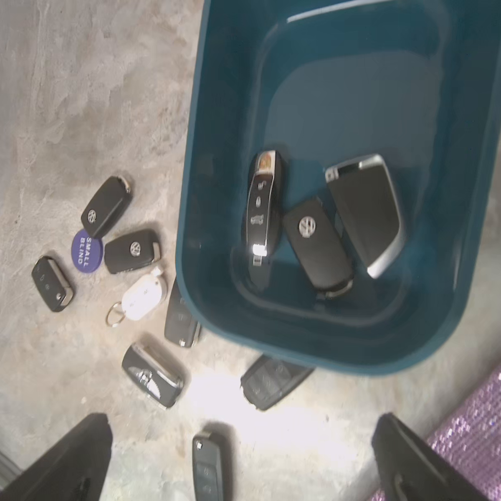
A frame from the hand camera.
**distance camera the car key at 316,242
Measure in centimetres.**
I'd estimate 21 centimetres.

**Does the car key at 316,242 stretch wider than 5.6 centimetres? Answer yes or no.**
No.

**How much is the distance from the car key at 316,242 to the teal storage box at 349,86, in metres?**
Close to 0.12 metres.

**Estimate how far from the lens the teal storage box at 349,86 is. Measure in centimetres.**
The depth is 21 centimetres.

